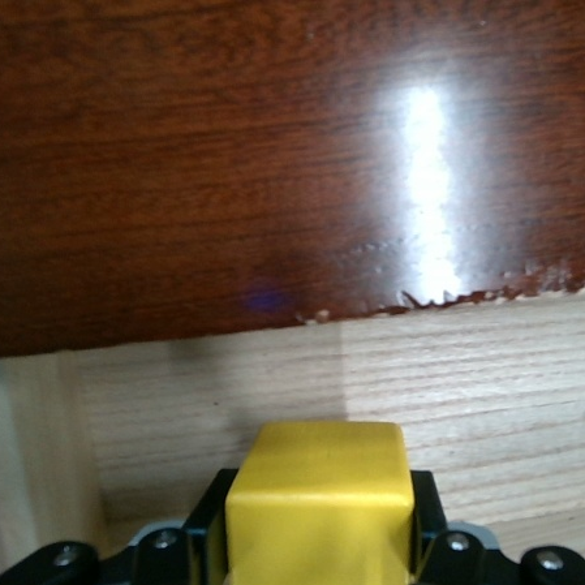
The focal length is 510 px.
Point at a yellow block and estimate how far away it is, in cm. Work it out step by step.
Pixel: (319, 528)
Edges: (226, 523), (411, 523)
Size in pixels = 411 − 226 = 185 px
True size ≈ 4.9 cm
Distance from the camera = focal length × true size / size in pixels = 510 × 4.9 / 185 = 13.5 cm
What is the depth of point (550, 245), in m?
0.132
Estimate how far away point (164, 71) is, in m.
0.116
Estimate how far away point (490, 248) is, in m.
0.130
